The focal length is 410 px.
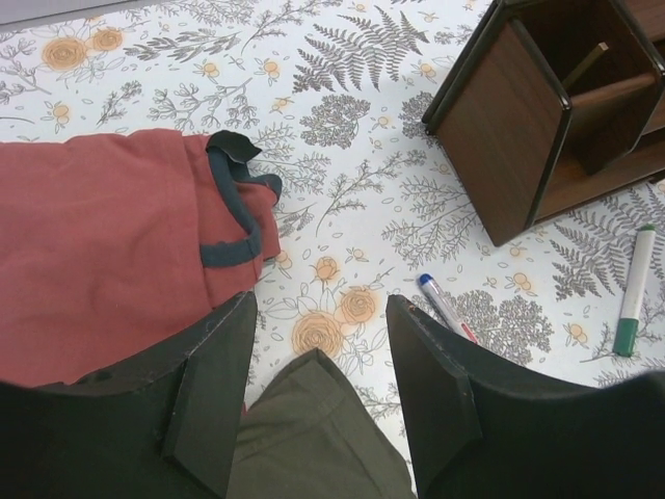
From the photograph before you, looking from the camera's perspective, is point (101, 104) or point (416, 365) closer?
point (416, 365)

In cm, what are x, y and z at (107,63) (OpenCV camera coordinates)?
(-20.5, -17.9, 38.1)

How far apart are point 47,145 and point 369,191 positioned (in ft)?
0.870

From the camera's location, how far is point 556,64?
1.016 feet

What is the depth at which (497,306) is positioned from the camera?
1.094 ft

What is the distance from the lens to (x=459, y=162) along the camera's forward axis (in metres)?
0.360

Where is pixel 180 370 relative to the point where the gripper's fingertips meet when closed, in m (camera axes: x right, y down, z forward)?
(-0.027, 0.005, -0.070)

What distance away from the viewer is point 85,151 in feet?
1.040

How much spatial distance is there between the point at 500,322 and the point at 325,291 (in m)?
0.144

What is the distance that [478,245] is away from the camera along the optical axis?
0.350 metres

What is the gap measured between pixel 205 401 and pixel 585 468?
7.2 centimetres

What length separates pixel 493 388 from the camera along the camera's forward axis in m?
0.064

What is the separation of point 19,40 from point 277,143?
27.0 cm

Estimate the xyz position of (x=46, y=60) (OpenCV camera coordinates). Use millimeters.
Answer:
(-261, -180, 378)

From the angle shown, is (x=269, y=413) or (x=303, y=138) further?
(x=303, y=138)

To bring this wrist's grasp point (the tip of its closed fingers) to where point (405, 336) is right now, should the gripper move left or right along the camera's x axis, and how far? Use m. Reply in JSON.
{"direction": "right", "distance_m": 0.025}

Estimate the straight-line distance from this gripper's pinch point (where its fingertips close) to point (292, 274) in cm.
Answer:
18.2

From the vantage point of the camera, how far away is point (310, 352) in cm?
29.6

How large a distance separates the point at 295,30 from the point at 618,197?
1.155ft

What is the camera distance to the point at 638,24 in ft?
0.856

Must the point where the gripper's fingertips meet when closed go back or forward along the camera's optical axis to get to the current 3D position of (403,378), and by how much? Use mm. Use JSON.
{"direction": "back", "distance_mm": 30}

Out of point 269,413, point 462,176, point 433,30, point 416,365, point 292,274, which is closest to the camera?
point 416,365

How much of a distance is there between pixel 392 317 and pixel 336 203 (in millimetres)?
223

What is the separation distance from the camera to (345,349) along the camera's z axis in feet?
1.028

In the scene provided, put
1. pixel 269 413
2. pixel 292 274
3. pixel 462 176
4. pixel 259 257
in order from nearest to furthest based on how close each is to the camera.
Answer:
pixel 269 413 → pixel 259 257 → pixel 292 274 → pixel 462 176

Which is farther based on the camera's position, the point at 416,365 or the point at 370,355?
the point at 370,355

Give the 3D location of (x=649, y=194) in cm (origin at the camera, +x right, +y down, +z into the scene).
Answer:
(30.7, -5.5, 38.0)
